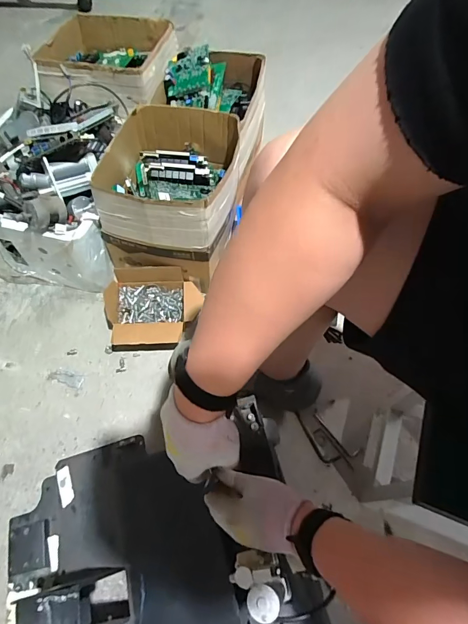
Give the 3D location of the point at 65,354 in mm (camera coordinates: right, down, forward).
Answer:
(-390, 98, 810)

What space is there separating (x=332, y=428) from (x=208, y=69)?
851mm

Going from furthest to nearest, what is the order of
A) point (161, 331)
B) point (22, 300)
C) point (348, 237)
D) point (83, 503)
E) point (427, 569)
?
1. point (22, 300)
2. point (161, 331)
3. point (83, 503)
4. point (427, 569)
5. point (348, 237)

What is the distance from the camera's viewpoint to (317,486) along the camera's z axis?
0.689 meters

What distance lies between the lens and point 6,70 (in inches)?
53.06

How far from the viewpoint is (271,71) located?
1.276 metres

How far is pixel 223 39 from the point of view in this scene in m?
1.448

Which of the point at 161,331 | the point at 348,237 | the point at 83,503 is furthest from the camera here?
the point at 161,331

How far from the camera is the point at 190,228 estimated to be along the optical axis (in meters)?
0.714

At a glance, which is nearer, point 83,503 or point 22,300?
point 83,503

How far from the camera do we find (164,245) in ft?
2.476

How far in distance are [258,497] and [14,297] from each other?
0.768m

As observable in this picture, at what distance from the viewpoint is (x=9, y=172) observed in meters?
0.724

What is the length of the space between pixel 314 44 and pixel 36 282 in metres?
1.245

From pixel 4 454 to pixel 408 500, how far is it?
73.1 cm

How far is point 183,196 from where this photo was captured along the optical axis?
0.772 meters

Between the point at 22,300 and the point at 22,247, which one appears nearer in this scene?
the point at 22,247

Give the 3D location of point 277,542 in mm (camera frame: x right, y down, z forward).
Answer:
(48, 265, 430)

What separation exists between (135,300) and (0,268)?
364 mm

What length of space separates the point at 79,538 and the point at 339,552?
43.2 centimetres

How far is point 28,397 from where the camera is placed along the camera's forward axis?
0.754 metres

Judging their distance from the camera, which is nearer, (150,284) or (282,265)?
(282,265)

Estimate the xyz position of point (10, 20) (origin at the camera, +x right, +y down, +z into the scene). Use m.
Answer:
(-0.979, -1.278, 1.528)
